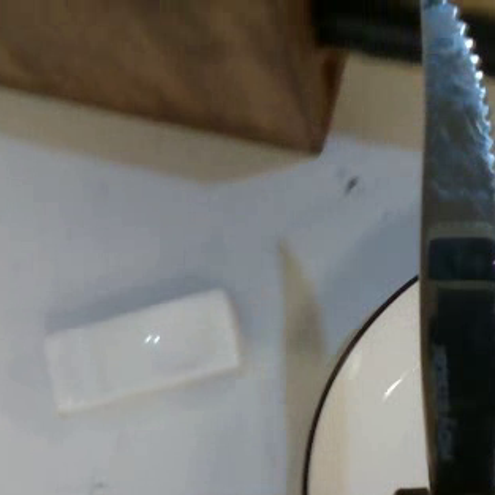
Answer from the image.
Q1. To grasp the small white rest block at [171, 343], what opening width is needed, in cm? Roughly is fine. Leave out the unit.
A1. 3

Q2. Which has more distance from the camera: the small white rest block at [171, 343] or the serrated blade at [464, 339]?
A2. small white rest block

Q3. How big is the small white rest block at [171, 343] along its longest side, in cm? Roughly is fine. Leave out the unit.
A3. 7

